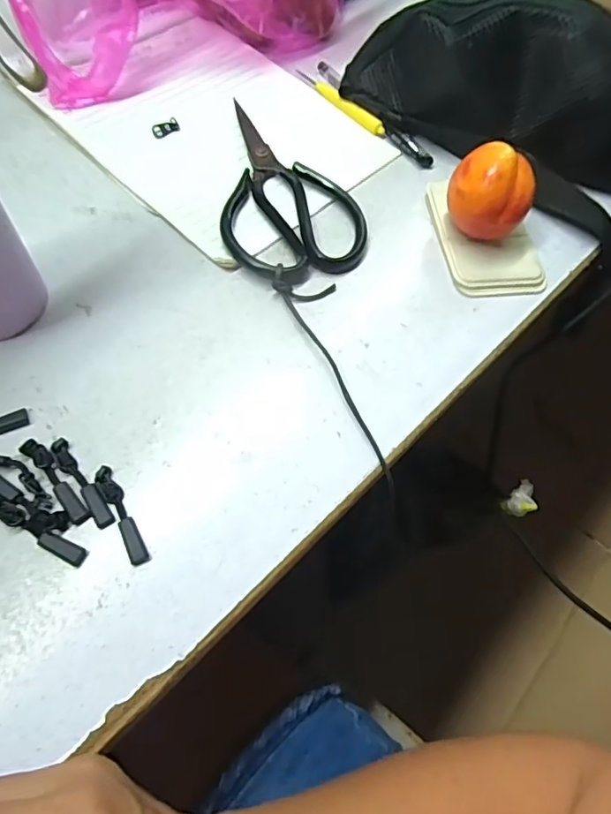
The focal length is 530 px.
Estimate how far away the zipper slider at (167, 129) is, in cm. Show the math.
Opposite edges: (152, 134), (178, 123)
Real span across the view ~ 2.2 cm
Span in the image = sqrt((178 - 152)**2 + (134 - 123)**2) = 28 px
Distance from the camera = focal length * real span / span in the image = 530 * 2.2 / 28 = 41.6 cm
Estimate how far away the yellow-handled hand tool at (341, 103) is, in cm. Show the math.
Opposite edges: (296, 70), (385, 134)
Real span across the view ~ 9.3 cm
Span in the image = sqrt((385 - 296)**2 + (134 - 70)**2) = 110 px
Distance from the camera = focal length * real span / span in the image = 530 * 9.3 / 110 = 44.8 cm
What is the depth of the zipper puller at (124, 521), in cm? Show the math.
Opposite edges: (100, 468), (144, 564)
Real span across the view ~ 5.6 cm
Span in the image = sqrt((144 - 100)**2 + (564 - 468)**2) = 106 px
Distance from the camera = focal length * real span / span in the image = 530 * 5.6 / 106 = 28.0 cm
